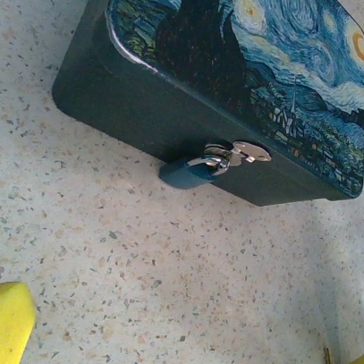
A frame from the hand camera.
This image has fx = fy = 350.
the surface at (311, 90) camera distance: 187 mm
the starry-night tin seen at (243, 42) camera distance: 158 mm
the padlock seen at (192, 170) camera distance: 194 mm
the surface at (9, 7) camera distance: 173 mm
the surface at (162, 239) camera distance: 205 mm
